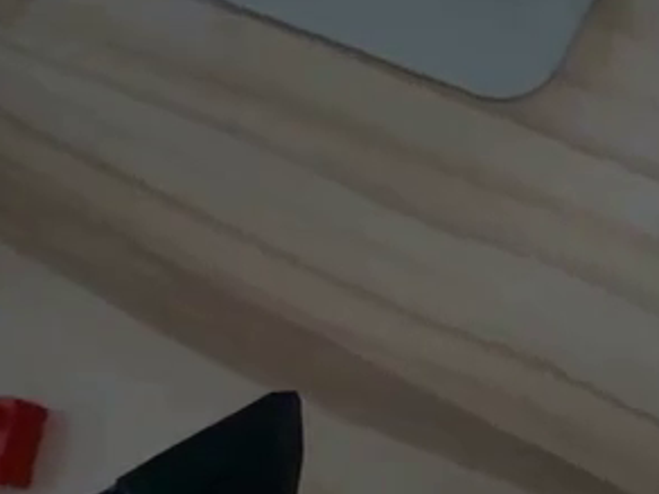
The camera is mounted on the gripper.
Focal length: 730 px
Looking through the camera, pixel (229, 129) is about 33.5 cm away.
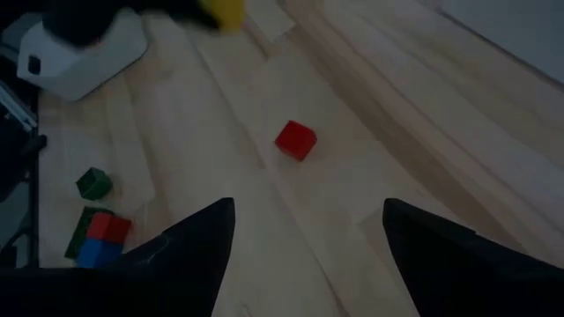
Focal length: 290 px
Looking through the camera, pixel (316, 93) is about 33.2 cm away.
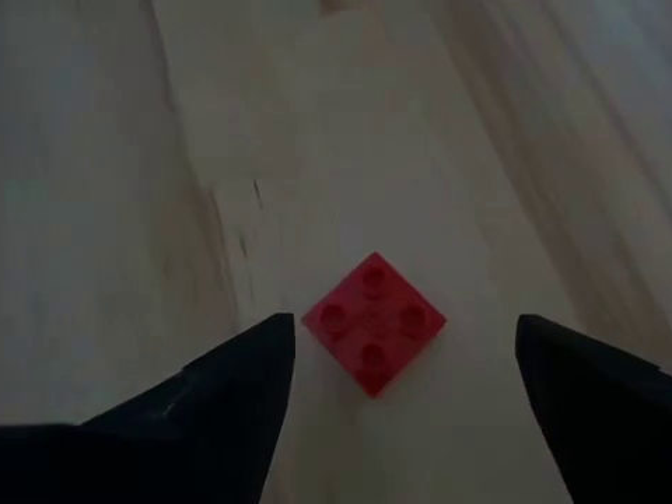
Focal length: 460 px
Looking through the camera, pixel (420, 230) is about 16.4 cm away.
